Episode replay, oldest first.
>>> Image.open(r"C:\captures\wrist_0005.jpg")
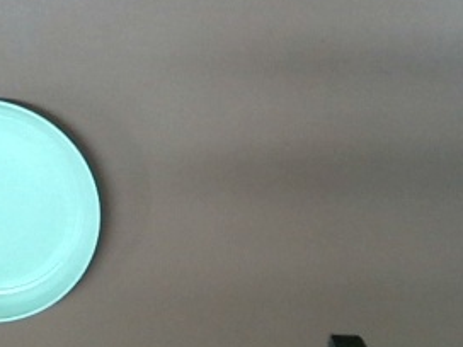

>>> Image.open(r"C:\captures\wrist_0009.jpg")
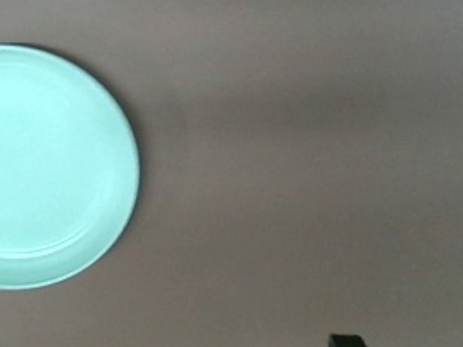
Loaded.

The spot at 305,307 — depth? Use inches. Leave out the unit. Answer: 23.4
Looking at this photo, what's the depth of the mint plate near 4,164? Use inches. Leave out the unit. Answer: 20.2
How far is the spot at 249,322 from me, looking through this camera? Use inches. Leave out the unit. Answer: 23.4
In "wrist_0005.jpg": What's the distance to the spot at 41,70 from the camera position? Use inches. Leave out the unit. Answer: 21.5
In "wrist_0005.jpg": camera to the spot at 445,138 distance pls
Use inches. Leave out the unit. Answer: 23.3
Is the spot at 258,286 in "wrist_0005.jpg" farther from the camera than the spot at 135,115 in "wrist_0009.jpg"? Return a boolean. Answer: True
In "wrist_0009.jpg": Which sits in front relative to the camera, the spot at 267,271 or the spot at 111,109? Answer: spot at 111,109
